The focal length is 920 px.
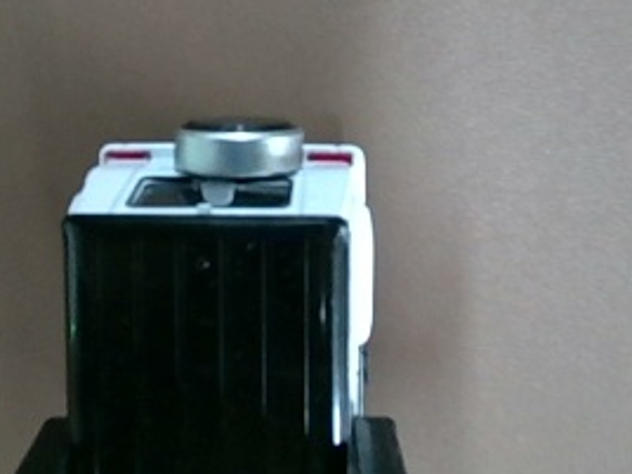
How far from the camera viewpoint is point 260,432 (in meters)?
0.130

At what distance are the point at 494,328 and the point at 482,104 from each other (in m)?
0.045

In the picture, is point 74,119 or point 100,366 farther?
point 74,119

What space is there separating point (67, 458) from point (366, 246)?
0.196 ft

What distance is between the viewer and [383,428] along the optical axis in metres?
0.160

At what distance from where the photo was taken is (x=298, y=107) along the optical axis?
177 millimetres

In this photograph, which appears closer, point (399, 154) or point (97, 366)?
point (97, 366)

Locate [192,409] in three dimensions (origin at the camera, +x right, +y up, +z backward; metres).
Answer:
(-0.017, -0.023, -0.129)

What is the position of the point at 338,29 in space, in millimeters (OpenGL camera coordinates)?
(4, 40, -172)

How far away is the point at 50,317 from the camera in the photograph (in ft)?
0.624

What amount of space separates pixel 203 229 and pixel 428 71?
0.068 metres

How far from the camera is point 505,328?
0.186 m

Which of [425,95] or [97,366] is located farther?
[425,95]

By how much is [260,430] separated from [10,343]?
0.081 meters

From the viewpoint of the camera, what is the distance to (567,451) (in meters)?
0.191

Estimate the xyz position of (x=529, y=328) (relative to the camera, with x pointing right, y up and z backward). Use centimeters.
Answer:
(4.2, -1.7, -18.5)

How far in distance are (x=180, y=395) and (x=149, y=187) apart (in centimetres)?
3.0

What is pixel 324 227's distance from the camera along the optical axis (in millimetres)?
124

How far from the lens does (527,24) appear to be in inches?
6.75

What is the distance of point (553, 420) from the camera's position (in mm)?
190
